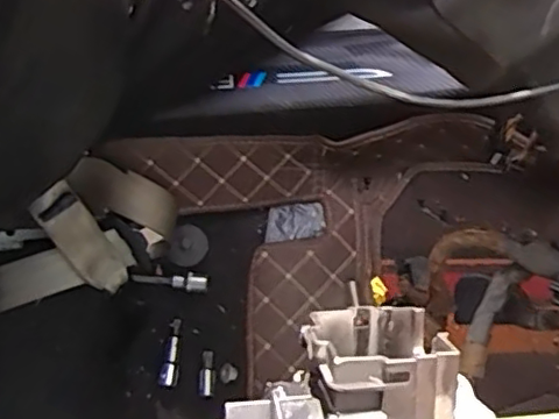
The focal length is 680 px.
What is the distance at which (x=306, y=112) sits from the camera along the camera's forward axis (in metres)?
0.712

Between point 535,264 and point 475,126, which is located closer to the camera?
point 535,264

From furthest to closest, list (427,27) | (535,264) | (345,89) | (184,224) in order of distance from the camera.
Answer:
(184,224) > (345,89) > (535,264) > (427,27)

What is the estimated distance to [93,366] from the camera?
0.726 meters

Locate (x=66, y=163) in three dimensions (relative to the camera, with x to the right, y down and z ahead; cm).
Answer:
(-13.8, -3.0, 44.6)

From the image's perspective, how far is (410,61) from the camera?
0.705 meters

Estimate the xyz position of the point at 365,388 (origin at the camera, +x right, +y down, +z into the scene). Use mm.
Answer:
(32, 66, 251)

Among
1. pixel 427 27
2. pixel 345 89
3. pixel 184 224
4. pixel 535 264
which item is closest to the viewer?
pixel 427 27

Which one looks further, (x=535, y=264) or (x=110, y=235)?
(x=110, y=235)

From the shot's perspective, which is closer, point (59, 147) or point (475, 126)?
point (59, 147)

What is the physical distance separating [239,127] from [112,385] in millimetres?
305

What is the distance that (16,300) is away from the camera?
71.9 cm

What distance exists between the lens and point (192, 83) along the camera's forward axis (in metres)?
0.707

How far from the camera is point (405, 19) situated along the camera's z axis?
34.1 cm

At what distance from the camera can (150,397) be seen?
729 mm

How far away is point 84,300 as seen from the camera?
741 mm

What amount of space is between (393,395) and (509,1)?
0.180 meters

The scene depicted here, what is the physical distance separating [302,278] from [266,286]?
0.041 m

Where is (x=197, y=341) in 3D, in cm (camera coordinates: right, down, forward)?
(-8.9, 14.3, 74.3)

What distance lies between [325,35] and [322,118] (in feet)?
0.290

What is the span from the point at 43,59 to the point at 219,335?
17.15 inches

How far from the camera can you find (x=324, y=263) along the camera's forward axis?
2.498 ft

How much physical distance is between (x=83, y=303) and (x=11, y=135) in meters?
0.387
